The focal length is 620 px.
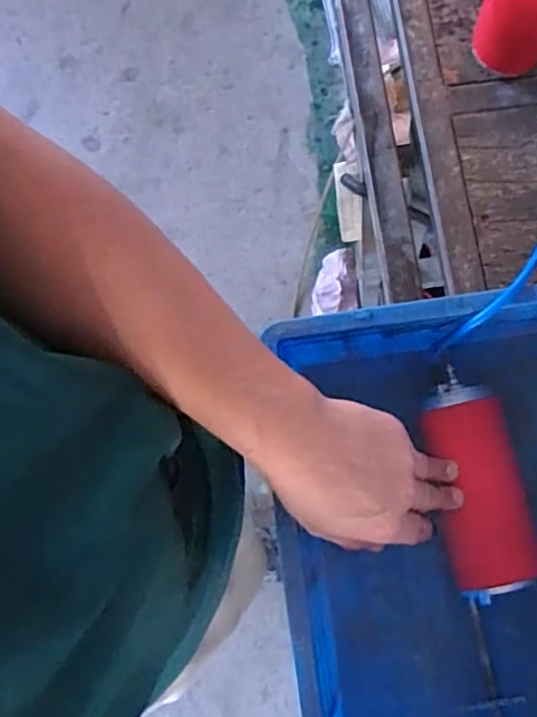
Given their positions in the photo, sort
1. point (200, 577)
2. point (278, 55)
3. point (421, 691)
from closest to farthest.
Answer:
point (200, 577) → point (421, 691) → point (278, 55)

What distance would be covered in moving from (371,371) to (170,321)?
10.74 inches

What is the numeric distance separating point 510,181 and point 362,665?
49.1 cm

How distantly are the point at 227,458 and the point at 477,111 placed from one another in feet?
1.49

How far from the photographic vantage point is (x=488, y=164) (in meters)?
0.62

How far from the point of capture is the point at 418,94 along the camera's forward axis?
647mm

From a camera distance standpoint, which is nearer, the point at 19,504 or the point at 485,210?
the point at 19,504

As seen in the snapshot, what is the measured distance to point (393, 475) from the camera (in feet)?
1.38

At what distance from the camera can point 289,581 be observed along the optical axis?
0.46 metres

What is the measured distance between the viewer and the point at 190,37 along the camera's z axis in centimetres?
155.9

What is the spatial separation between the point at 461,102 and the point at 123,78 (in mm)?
1119

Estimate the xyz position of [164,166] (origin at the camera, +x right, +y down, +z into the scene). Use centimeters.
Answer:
(-22.7, -45.8, 152.1)

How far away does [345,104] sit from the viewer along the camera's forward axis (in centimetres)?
143.7

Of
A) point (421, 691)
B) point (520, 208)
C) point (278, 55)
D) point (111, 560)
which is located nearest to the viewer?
point (111, 560)

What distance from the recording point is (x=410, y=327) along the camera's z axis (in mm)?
492

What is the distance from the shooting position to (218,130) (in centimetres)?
151.0

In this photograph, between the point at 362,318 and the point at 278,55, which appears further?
the point at 278,55

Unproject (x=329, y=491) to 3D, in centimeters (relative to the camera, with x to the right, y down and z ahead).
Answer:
(4.3, 8.4, 40.7)

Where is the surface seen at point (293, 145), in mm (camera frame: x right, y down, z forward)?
(71, -517, 1490)

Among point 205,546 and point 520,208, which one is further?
point 520,208

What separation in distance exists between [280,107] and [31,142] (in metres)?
1.27

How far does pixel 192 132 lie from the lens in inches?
59.78

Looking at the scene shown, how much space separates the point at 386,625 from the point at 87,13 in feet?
5.39
